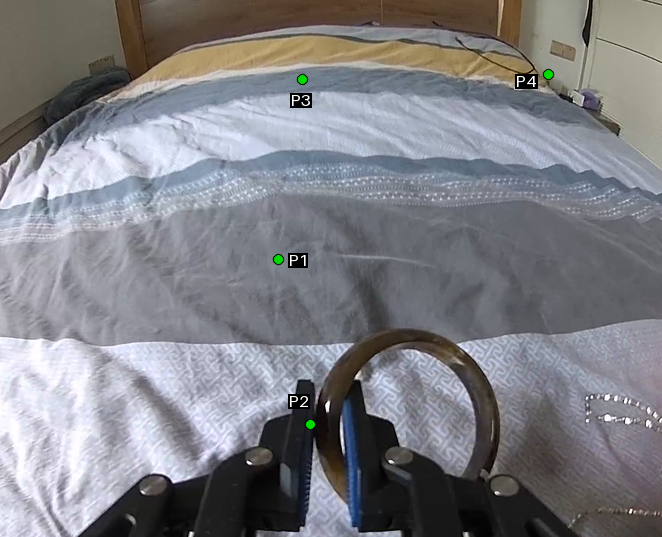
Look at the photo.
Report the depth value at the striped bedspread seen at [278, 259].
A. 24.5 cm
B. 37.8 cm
A
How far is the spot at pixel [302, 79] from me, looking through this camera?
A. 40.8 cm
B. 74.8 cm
B
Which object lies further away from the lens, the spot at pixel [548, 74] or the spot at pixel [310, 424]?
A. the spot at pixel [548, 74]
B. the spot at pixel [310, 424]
A
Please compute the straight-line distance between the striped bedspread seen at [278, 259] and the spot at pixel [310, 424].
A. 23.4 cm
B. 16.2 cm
B
